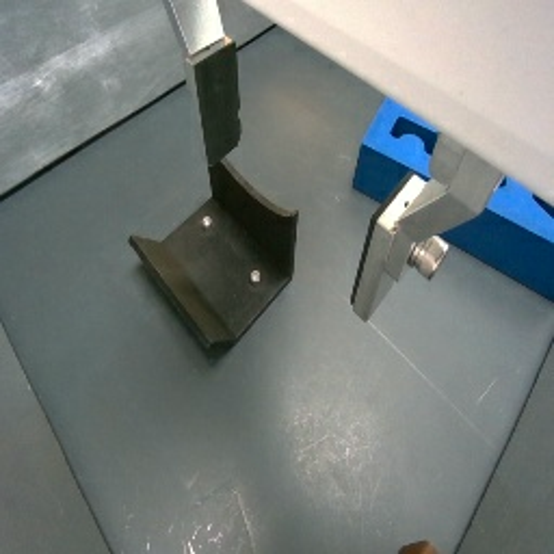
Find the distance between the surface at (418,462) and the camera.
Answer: Estimated at 27.0 centimetres.
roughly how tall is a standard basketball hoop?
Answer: the rim is 10 feet, or about 3 metres, off the ground.
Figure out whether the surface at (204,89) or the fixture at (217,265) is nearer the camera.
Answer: The surface at (204,89) is closer to the camera.
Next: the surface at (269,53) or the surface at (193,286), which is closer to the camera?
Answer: Pretty sure it's the surface at (193,286).
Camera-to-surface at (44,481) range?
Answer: That's 24.1 centimetres.
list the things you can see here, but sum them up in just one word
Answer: hardware
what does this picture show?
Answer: a robot gripper is over a grey surface with a black curved-edged holder on it and a blue block with cutouts off to the side.
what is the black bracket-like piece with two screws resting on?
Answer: it's sitting on a flat grey surface between the gripper's fingers.
